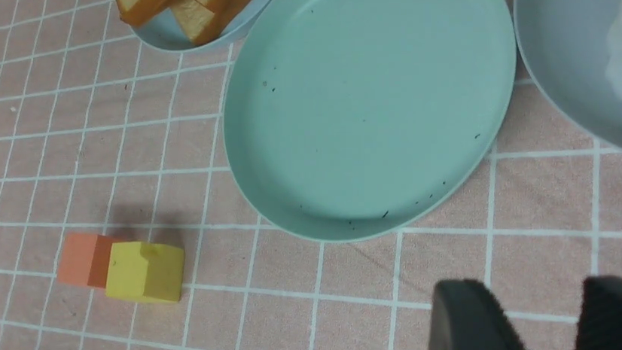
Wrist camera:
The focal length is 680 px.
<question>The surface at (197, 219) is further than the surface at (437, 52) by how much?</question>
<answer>65mm</answer>
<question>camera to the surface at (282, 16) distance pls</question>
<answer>452mm</answer>
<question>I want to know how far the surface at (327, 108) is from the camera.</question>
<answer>423mm</answer>
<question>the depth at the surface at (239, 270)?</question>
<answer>426mm</answer>
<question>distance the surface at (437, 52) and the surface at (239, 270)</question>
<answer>177mm</answer>
